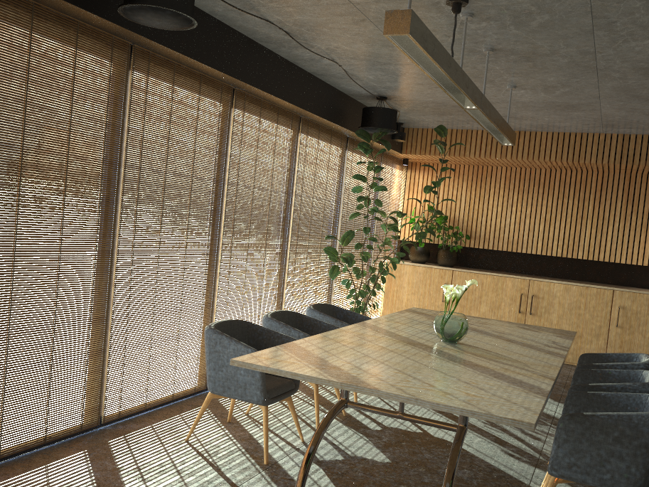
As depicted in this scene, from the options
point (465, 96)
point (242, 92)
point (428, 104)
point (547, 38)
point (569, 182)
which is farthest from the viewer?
point (569, 182)

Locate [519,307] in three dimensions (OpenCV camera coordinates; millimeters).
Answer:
(3119, 1025, 10081)

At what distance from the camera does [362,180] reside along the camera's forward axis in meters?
8.40

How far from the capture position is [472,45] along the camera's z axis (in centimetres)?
553

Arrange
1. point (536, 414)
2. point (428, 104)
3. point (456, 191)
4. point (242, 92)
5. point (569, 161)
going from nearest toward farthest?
1. point (536, 414)
2. point (242, 92)
3. point (428, 104)
4. point (569, 161)
5. point (456, 191)

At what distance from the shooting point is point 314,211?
8.21 meters

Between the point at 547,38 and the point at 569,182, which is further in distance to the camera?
the point at 569,182

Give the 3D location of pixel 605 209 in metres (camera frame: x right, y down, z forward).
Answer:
(4.51, -0.55, 10.12)

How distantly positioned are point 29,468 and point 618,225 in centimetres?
903

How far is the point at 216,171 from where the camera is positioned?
20.1 feet

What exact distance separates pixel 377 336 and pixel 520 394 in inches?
65.3

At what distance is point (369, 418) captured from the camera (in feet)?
19.8

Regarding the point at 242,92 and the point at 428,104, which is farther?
the point at 428,104

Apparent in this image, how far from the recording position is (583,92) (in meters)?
6.81

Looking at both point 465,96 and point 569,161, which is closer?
point 465,96

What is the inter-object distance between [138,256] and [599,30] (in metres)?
4.07

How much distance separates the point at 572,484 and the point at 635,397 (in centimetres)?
111

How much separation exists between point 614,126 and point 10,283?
7.67m

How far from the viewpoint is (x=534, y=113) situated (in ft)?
26.9

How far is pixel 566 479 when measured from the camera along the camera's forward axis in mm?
3818

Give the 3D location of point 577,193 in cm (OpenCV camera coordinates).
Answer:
(413, -81, 1030)

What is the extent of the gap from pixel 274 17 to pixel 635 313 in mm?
7120

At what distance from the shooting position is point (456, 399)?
3457mm
